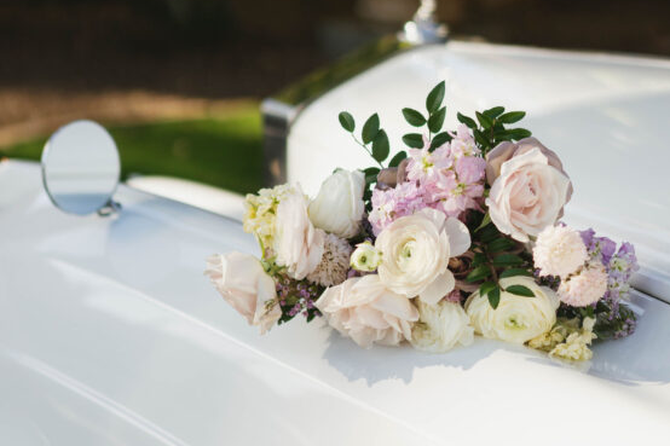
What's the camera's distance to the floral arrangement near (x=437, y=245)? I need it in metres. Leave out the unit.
1.90
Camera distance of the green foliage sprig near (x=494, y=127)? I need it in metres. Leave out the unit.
2.00
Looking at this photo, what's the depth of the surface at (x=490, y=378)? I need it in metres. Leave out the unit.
1.87
